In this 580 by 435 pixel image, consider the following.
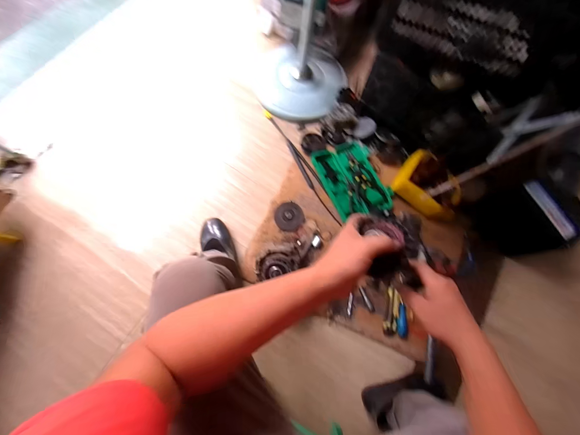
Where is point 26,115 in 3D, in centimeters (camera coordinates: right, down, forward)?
(-104.7, -40.7, 99.3)

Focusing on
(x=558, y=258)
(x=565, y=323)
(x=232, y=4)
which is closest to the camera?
(x=558, y=258)

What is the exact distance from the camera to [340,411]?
2.383 feet

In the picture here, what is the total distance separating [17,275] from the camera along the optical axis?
843 millimetres

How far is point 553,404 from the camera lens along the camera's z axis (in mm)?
937

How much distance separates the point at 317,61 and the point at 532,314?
131.3 cm

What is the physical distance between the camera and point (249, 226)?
0.885 metres

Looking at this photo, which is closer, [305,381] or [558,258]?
[305,381]

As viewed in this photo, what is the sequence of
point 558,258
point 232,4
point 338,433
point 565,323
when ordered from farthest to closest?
point 232,4
point 565,323
point 558,258
point 338,433

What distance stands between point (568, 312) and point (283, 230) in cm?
114.2

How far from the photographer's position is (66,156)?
0.945 m

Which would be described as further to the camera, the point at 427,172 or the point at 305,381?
the point at 427,172

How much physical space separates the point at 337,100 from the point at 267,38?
521 mm

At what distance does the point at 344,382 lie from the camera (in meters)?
0.764

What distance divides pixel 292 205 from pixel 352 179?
245 millimetres

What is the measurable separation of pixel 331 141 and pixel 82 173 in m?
0.945

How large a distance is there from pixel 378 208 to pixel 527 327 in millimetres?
767

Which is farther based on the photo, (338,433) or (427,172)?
(427,172)

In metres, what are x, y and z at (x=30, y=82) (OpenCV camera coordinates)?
(-1.081, -0.563, 1.038)

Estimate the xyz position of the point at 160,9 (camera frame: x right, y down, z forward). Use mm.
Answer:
(-682, -1094, 1311)

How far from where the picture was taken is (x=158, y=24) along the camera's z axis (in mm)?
1303

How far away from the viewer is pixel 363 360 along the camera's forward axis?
0.786m

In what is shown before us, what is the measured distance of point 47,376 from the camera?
2.271 feet
